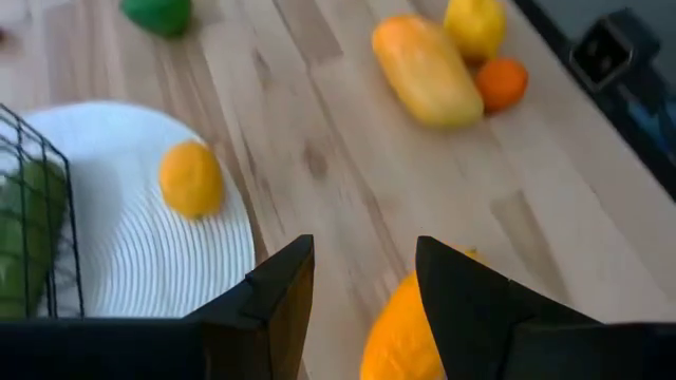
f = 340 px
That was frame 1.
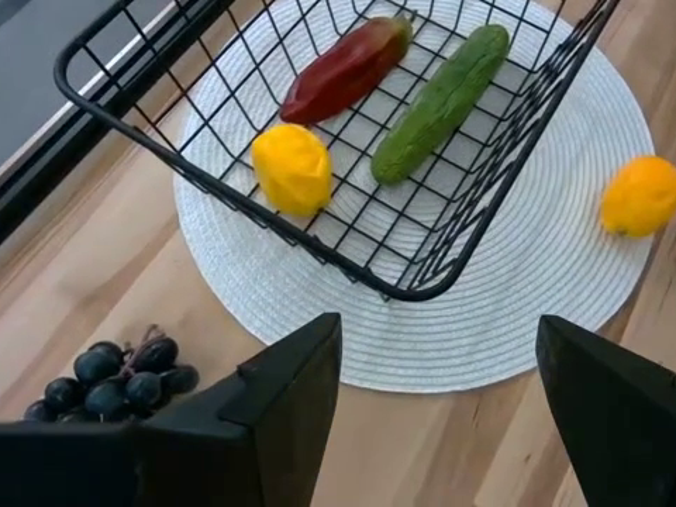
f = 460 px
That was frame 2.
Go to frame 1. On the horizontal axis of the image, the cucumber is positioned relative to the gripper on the left.
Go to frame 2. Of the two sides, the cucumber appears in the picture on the right.
